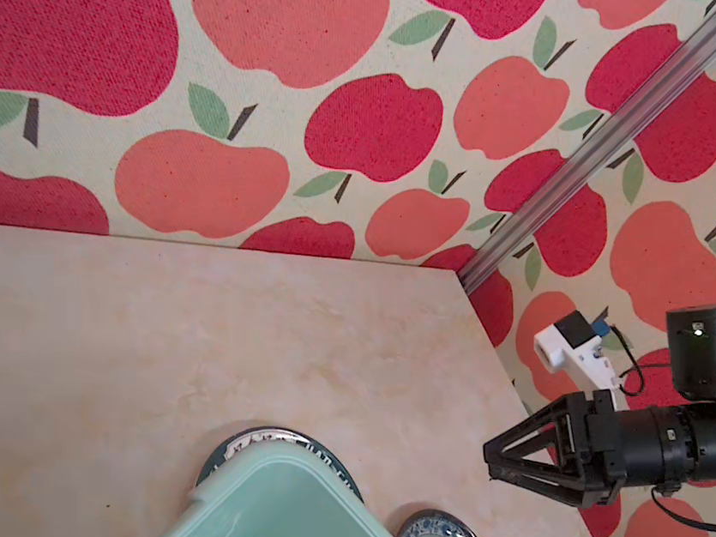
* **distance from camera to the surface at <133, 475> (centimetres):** 47
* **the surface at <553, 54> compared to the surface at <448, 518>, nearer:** surface at <448, 518>
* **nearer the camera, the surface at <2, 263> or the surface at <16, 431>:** surface at <16, 431>
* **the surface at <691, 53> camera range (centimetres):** 78
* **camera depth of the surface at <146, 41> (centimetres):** 51
